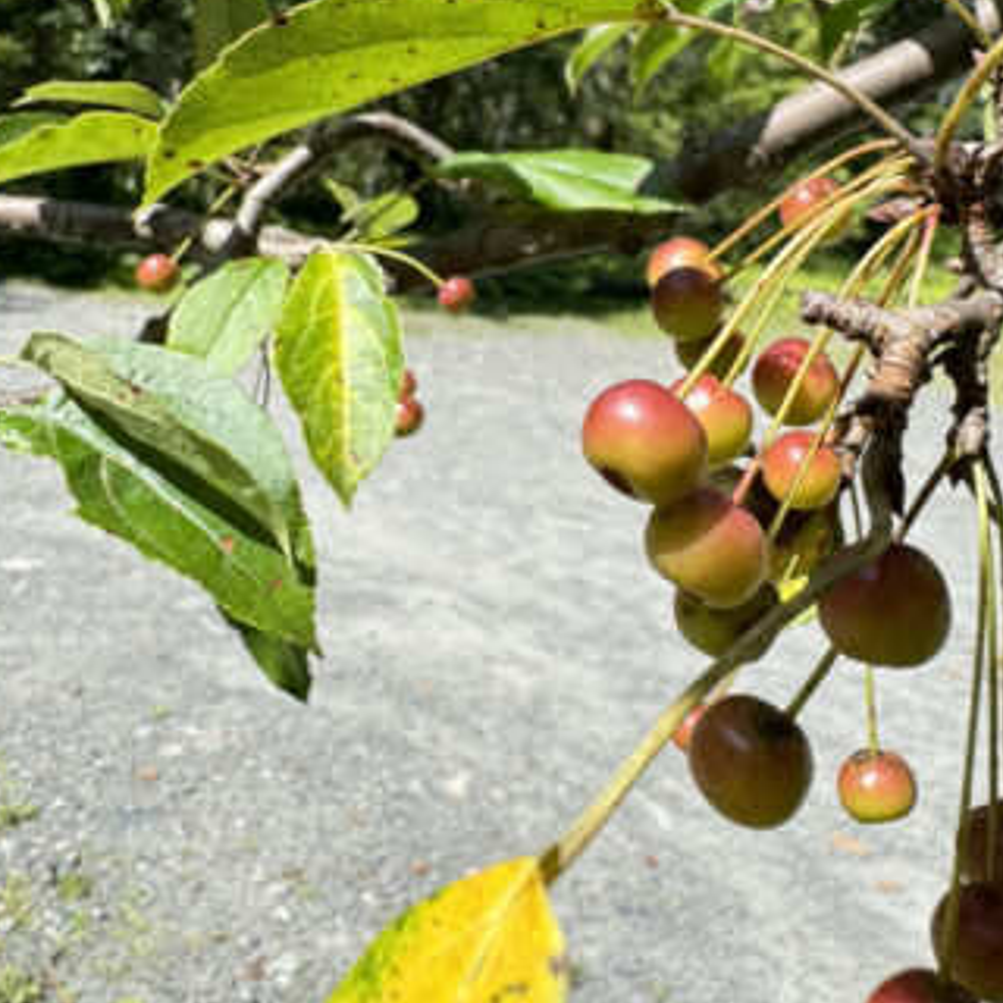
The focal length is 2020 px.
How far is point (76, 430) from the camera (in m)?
0.210
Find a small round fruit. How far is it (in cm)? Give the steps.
Location: (750, 763)
Opposite edges: (716, 700), (788, 819)
Size in the image = √((788 - 716)² + (819 - 700)²) = 139 px
True size ≈ 1.4 cm
Distance from the camera = focal length · true size / size in the image = 2020 · 1.4 / 139 = 20.3 cm
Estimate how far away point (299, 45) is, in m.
0.188
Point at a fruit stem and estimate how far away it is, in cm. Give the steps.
Location: (970, 738)
Opposite edges: (945, 976), (982, 468)
Size in the image = √((982 - 945)² + (976 - 468)²) = 509 px
True size ≈ 4.7 cm
Distance from the camera = focal length · true size / size in the image = 2020 · 4.7 / 509 = 18.7 cm
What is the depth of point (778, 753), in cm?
20.5
